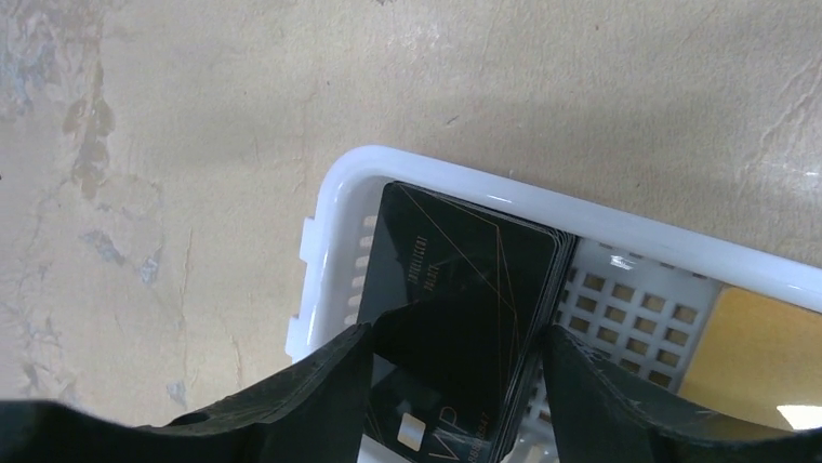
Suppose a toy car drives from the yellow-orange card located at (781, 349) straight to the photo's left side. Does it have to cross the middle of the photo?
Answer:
yes
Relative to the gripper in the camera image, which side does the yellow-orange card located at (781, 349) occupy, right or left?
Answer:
right
